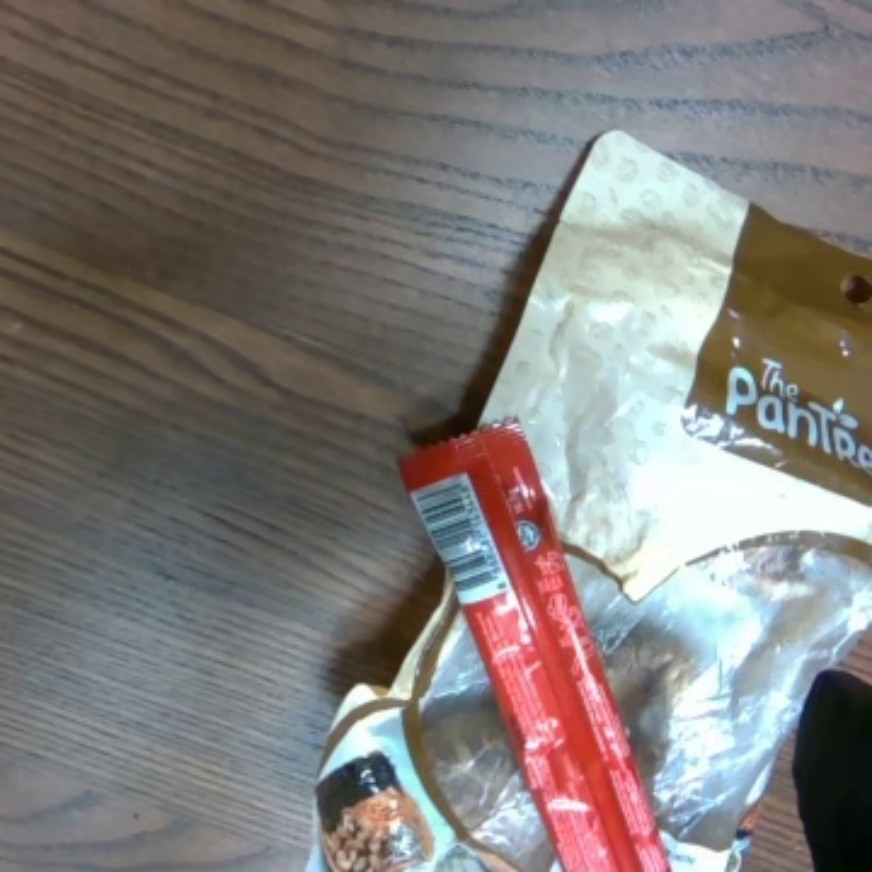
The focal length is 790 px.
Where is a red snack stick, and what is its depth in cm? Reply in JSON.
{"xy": [473, 480], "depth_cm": 20.1}
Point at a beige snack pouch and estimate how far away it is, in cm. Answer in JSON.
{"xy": [795, 425], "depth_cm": 19.3}
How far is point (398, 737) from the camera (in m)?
0.21
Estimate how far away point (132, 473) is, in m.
0.22
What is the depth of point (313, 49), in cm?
19.1
